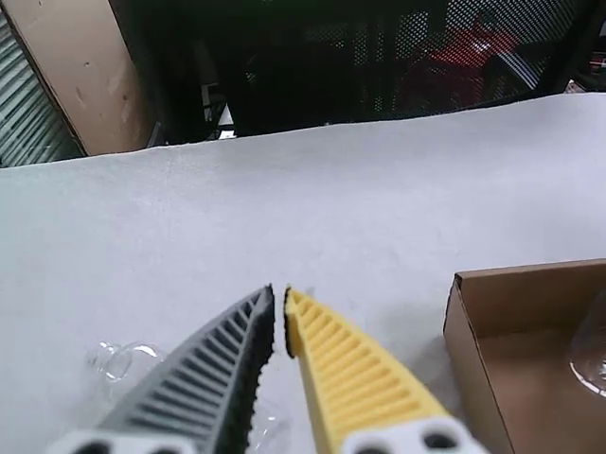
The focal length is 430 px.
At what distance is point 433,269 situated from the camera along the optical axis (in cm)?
29.1

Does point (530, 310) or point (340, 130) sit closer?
point (530, 310)

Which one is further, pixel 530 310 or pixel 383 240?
pixel 383 240

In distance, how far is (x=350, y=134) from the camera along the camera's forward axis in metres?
0.441

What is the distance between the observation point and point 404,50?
1.782ft

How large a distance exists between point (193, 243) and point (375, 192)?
0.156 m

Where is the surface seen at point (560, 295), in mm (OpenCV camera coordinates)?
(133, 37, 222)

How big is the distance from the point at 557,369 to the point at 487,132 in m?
0.255

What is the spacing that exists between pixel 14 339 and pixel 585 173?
444mm

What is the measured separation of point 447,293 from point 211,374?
21.1 cm

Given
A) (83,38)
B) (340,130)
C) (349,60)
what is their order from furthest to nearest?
(83,38) → (349,60) → (340,130)

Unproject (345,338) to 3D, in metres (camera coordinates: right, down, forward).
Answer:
(0.011, 0.030, 0.112)

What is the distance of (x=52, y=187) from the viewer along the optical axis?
0.423 m

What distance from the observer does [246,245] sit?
1.082 feet

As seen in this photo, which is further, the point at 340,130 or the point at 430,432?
the point at 340,130

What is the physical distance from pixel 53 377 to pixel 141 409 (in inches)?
8.52

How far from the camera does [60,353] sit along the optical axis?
0.271 m

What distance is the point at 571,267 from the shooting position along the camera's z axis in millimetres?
207

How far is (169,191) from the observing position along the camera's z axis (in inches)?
15.65

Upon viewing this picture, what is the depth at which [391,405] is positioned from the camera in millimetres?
88

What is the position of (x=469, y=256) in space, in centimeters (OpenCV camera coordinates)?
(11.4, 2.2, 29.6)

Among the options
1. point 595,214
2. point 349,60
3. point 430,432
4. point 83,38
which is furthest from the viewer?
point 83,38

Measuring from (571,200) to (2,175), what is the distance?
53.9cm
